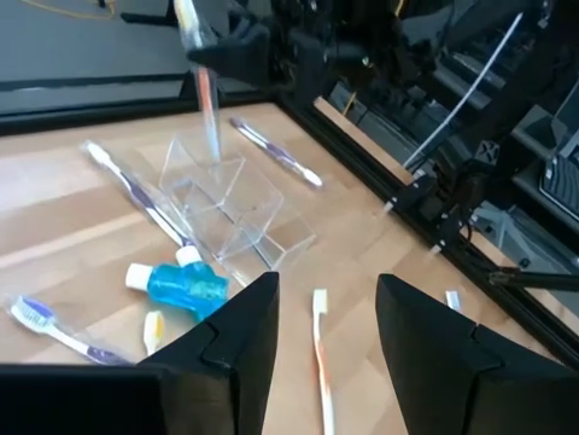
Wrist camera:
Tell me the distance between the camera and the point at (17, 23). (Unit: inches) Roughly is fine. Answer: 80 in
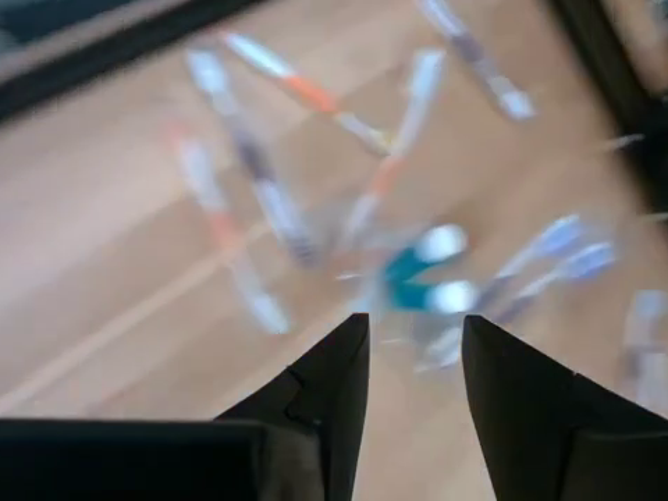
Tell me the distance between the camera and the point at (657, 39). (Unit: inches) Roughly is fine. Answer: 21 in
